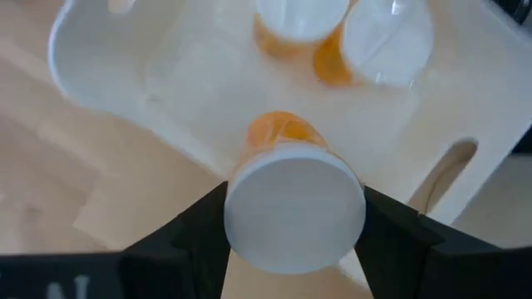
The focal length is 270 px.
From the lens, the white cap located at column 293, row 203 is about 8.4 cm away.
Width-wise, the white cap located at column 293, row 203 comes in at 4.4 cm.
